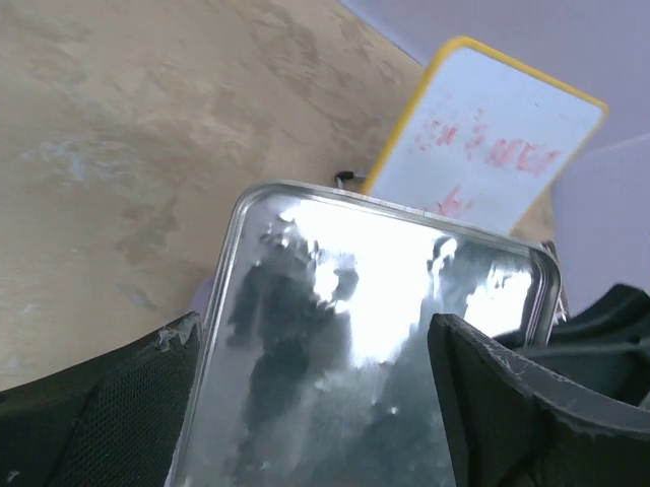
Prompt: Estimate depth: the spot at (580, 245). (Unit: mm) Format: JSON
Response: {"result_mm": 911}

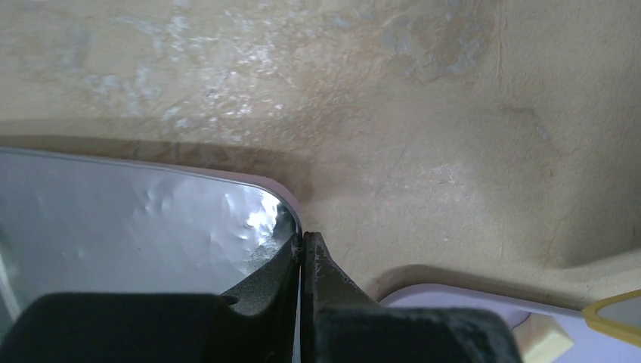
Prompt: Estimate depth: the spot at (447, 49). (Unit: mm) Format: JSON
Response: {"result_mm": 144}

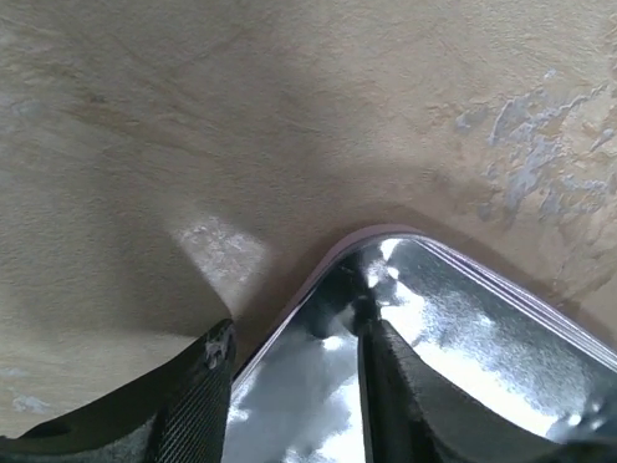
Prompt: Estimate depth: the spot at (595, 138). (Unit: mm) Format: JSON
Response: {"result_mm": 163}

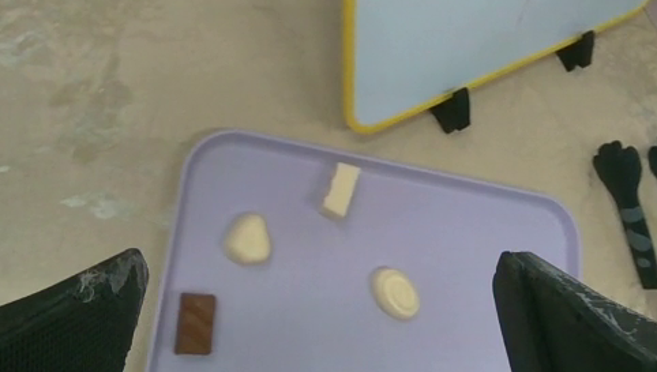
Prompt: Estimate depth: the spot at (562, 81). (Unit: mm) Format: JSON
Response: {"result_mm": 501}

